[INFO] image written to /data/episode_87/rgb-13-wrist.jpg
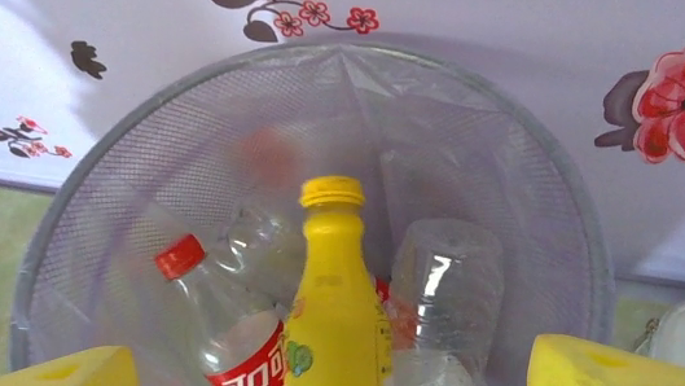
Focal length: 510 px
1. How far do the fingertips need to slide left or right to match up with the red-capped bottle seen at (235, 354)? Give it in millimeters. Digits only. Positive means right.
-58
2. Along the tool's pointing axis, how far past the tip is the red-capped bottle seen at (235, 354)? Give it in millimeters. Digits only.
174
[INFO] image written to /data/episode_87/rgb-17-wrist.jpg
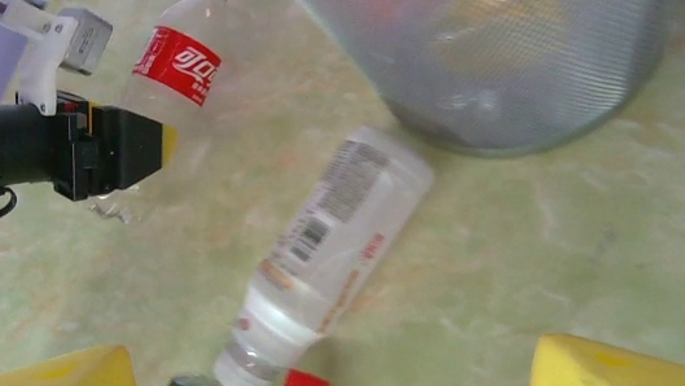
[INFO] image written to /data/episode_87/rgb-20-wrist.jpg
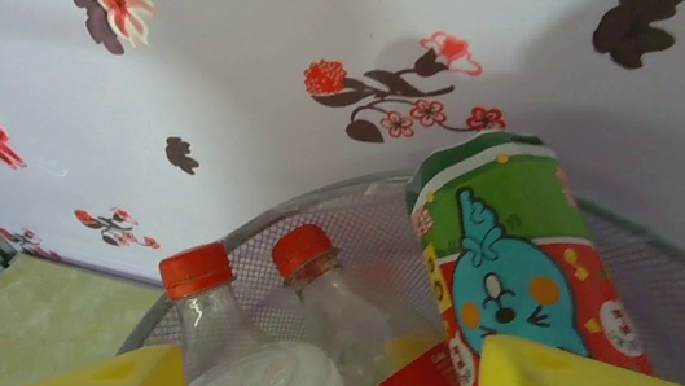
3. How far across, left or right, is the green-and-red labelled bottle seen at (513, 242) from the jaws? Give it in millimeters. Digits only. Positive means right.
63
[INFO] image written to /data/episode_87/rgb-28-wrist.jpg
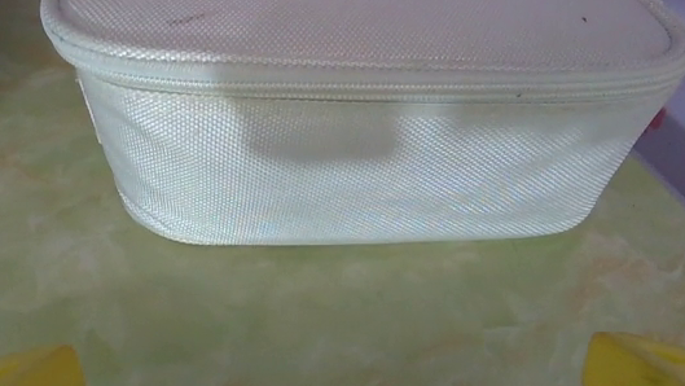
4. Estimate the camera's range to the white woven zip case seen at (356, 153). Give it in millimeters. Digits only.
169
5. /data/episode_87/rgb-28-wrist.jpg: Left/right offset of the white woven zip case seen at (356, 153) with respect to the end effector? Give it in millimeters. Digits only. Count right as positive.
10
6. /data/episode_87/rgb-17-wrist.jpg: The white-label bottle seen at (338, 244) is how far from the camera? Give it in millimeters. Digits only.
323
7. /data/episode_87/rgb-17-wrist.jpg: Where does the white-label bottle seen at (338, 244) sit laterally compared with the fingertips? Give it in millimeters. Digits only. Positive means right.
9
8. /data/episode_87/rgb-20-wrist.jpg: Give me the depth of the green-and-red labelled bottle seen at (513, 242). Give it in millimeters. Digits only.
170
